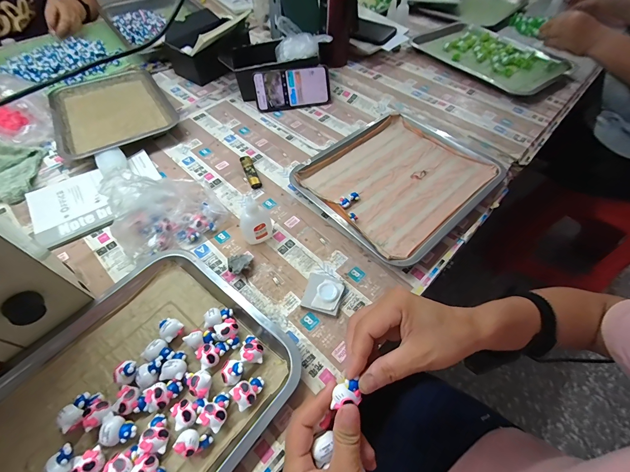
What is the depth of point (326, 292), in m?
0.388
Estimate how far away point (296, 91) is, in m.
0.645
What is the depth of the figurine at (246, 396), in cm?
31.8
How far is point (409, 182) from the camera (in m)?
0.506
